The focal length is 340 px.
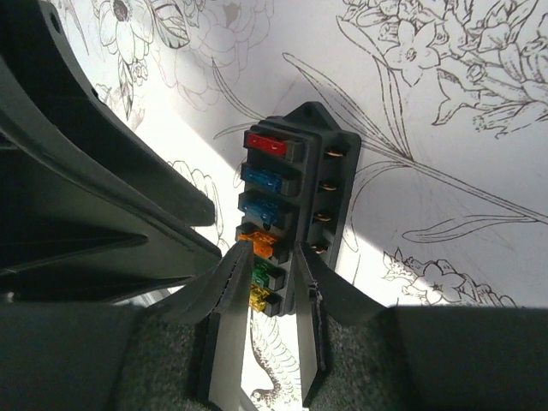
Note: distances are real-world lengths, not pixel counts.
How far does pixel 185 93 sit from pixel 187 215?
0.09m

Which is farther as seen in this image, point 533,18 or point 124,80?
point 124,80

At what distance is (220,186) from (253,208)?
0.07 m

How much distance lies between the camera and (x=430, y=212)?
136 millimetres

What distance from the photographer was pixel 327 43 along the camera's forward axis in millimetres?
150

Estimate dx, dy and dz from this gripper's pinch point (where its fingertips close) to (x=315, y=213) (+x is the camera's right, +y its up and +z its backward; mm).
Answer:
(23, 15, -1)

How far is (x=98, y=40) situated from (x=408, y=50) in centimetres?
27.7

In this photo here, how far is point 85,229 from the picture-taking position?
4.60 inches

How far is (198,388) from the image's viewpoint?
0.06 metres

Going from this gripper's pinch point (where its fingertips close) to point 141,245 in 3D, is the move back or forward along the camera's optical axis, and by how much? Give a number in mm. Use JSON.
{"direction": "back", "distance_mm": 23}

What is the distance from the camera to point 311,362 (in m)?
0.08

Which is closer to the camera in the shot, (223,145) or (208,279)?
(208,279)

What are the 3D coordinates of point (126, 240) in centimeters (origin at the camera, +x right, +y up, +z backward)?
(-5.5, -1.2, -12.3)

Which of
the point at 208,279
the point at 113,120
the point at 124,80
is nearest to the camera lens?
the point at 208,279

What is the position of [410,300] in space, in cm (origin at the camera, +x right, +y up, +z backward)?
(6.0, -4.2, -15.0)

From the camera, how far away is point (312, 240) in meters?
0.16

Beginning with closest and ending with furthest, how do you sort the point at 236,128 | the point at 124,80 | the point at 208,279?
the point at 208,279 < the point at 236,128 < the point at 124,80

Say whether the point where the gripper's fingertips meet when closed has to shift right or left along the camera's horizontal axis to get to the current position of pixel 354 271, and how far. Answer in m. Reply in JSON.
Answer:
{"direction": "right", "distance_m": 0.044}

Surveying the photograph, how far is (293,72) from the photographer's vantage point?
16.6 centimetres

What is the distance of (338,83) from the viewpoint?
151 mm

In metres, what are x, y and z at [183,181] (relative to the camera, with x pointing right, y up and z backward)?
(-0.047, 0.013, -0.171)

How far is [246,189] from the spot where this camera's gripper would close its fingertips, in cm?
3.1

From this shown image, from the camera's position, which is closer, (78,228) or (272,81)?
(78,228)

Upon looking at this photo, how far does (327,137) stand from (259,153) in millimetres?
32

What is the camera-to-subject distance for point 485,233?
0.12 metres

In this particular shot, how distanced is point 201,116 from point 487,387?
215 mm

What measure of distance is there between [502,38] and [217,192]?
16.7 cm
